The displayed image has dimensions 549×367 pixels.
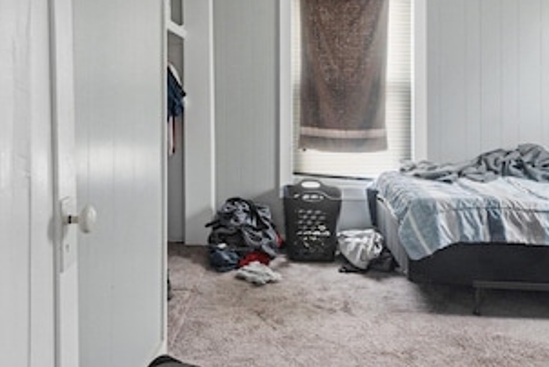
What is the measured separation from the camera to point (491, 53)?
14.0 ft

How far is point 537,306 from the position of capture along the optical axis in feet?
11.0

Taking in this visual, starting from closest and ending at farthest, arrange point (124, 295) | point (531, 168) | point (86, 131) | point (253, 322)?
point (86, 131)
point (124, 295)
point (253, 322)
point (531, 168)

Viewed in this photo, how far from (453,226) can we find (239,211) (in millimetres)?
1676

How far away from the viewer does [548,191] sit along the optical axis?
344cm

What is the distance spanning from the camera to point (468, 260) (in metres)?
3.14

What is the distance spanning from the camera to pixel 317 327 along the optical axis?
9.62 feet

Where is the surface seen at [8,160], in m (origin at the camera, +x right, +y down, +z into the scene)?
(-0.39, -0.03, 0.72)

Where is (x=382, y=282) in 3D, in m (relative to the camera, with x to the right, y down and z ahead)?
(0.71, 0.63, 3.66)

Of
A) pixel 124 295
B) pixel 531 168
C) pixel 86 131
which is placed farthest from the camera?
pixel 531 168

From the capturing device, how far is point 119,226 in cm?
182

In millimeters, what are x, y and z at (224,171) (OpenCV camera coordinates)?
(-448, -120, 4479)

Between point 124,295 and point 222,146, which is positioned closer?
point 124,295

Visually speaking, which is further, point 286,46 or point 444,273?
point 286,46

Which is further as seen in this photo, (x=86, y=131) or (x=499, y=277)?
(x=499, y=277)

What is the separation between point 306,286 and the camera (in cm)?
354

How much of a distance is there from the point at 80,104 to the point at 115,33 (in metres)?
0.41

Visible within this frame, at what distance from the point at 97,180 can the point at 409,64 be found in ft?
11.1

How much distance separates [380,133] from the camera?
439 centimetres

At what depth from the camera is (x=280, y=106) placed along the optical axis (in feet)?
14.4

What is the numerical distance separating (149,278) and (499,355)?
1725mm

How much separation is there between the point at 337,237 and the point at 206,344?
5.56ft

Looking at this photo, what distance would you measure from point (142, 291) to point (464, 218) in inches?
74.5
